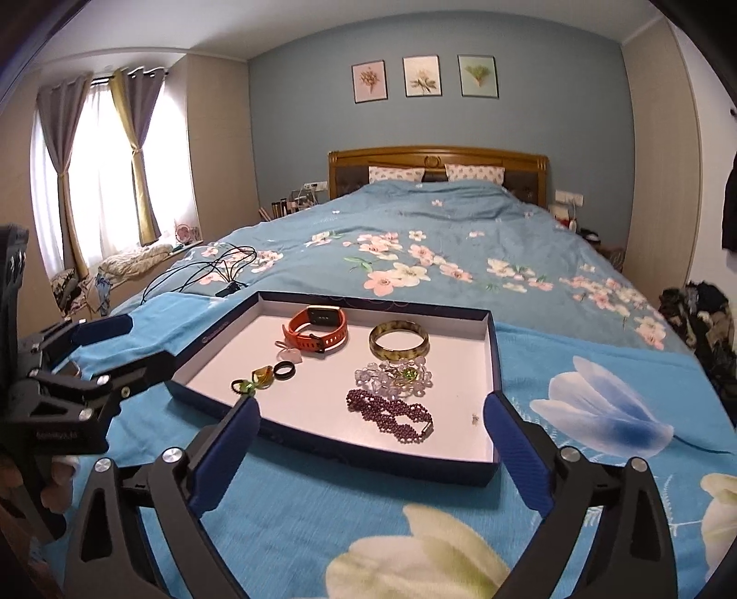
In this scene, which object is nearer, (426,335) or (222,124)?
(426,335)

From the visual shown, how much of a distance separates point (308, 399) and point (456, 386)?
0.13 metres

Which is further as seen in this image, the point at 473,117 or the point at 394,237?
the point at 473,117

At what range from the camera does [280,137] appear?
2266 mm

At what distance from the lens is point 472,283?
60.1 cm

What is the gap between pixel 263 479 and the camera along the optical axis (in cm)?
16.5

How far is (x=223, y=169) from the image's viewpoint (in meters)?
2.16

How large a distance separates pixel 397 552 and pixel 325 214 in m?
1.51

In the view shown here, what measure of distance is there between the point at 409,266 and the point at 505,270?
1.038 feet

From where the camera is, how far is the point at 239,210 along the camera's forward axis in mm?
2491

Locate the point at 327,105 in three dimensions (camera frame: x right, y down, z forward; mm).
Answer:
(-377, -1900, 1970)

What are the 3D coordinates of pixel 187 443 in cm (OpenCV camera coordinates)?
(-15.4, 10.4, 18.5)

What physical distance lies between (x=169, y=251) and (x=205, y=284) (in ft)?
5.52

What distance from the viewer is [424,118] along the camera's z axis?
1.80 metres

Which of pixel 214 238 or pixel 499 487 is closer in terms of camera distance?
pixel 499 487

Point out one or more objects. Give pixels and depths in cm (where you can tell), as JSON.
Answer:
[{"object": "black ring", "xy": [283, 370]}, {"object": "orange watch", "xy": [318, 330]}, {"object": "shallow dark blue box", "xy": [493, 369], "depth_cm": 22.3}, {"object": "towel", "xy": [599, 369], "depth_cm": 22.4}, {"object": "yellow-brown bangle", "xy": [399, 341]}, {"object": "clear bead bracelet", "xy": [394, 379]}]

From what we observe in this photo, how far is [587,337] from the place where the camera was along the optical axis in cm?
40.5

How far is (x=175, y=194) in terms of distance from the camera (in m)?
2.00
